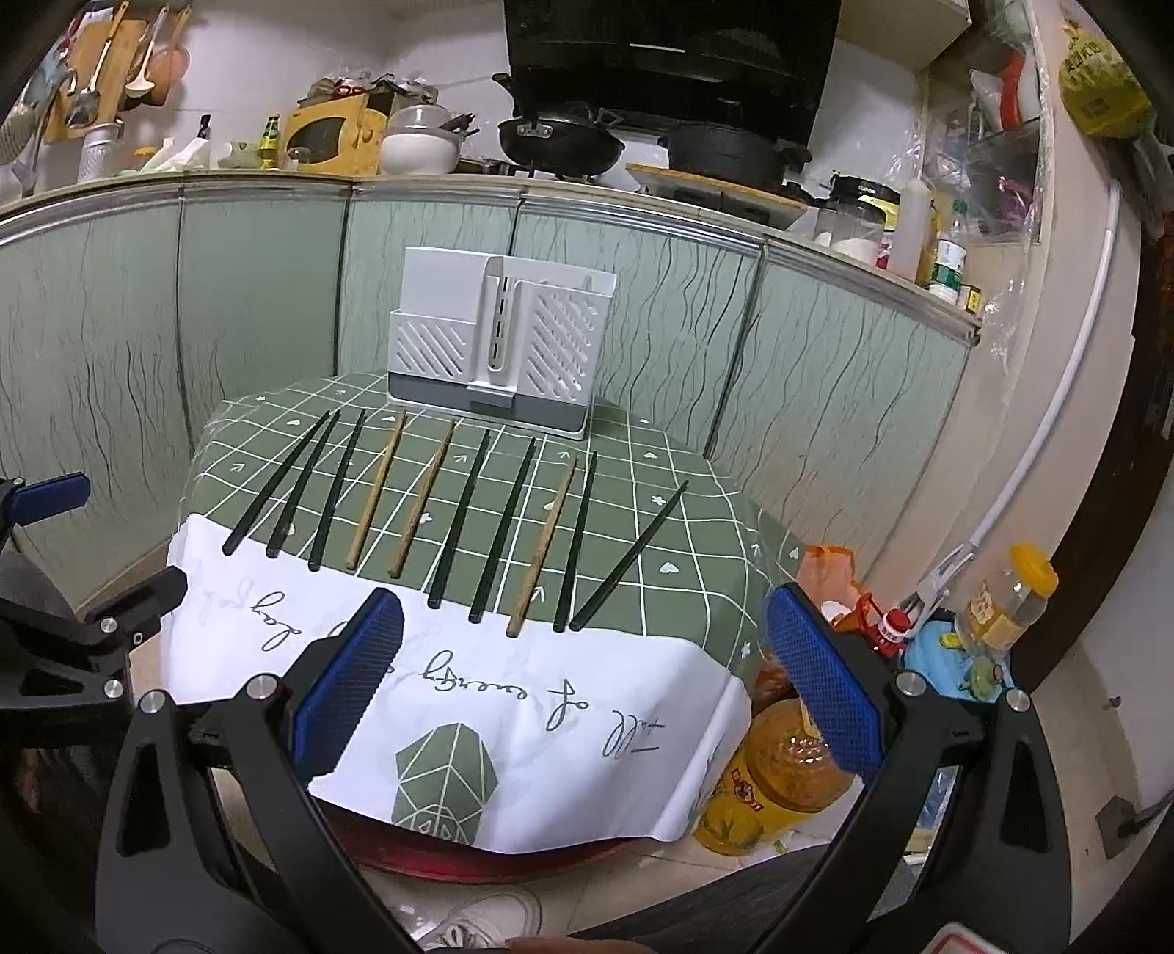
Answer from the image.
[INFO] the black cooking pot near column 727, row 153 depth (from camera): 762 millimetres.
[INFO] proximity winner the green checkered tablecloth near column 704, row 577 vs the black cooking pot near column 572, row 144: The green checkered tablecloth.
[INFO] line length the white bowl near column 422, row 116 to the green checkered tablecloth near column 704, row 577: 1052 millimetres.
